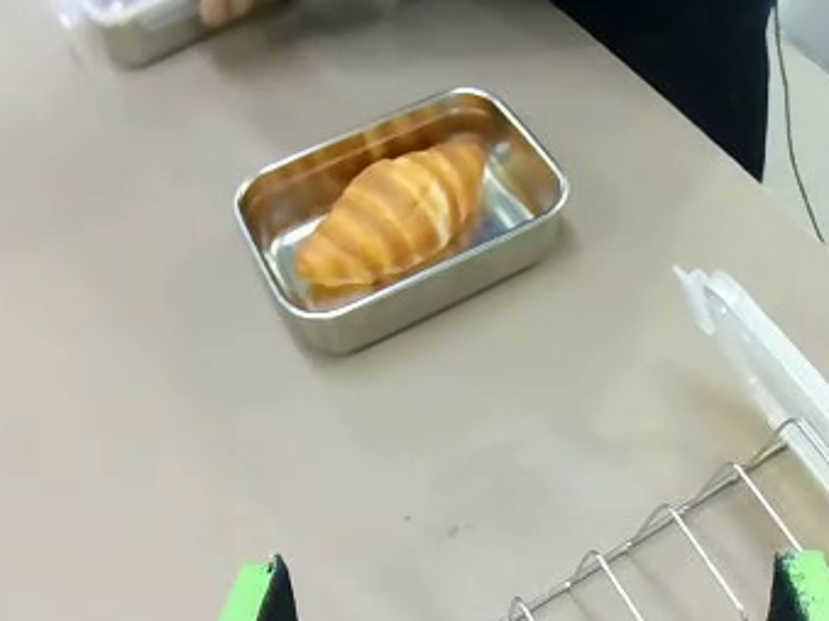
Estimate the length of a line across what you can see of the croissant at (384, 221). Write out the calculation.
Physical size ≈ 13.0 cm
Opposite edges: (296, 262), (480, 177)
Size in the image = √((480 - 296)² + (262 - 177)²) = 203 px
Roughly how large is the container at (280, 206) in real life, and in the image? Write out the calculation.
Physical size ≈ 19.2 cm
Opposite edges: (268, 280), (540, 147)
Size in the image = √((540 - 268)² + (280 - 147)²) = 303 px
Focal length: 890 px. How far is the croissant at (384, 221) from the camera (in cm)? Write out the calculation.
Distance = focal length · physical size / size in the image = 890 · 13.0 / 203 = 57.0 cm
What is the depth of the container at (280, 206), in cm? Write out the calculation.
Distance = focal length · physical size / size in the image = 890 · 19.2 / 303 = 56.4 cm
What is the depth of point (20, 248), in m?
0.592
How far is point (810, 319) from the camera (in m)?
0.526
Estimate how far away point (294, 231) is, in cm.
57.6
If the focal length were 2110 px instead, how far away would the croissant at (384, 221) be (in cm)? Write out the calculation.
Distance = focal length · physical size / size in the image = 2110 · 13.0 / 203 = 135.1 cm
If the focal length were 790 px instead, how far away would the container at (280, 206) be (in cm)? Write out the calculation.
Distance = focal length · physical size / size in the image = 790 · 19.2 / 303 = 50.1 cm
